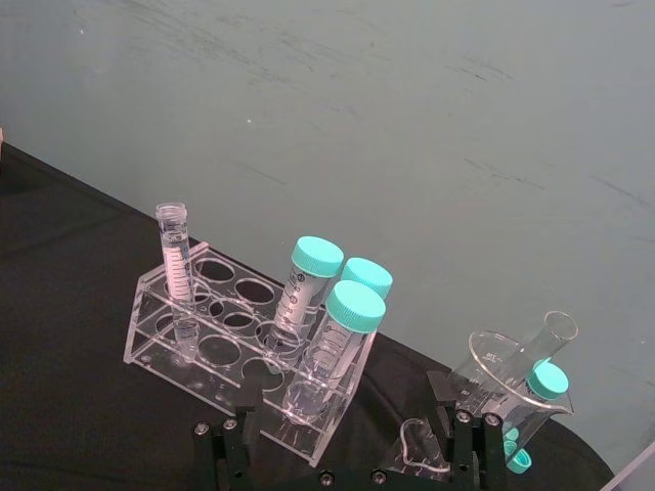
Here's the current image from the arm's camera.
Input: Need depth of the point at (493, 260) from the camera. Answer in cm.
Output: Approx. 71.4 centimeters.
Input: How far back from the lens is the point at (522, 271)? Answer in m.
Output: Approx. 0.705 meters.
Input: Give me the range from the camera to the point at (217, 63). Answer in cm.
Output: Approx. 73.7 centimeters.
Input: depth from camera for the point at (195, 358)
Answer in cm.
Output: Approx. 27.9 centimeters.
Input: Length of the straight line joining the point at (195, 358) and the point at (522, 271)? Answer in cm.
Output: Approx. 61.0 centimeters.
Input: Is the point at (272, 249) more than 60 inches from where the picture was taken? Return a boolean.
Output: False
